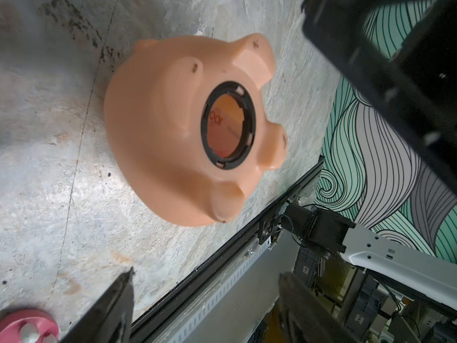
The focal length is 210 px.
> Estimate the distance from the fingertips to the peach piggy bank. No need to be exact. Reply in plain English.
Right now, the peach piggy bank is 0.06 metres from the gripper tips.
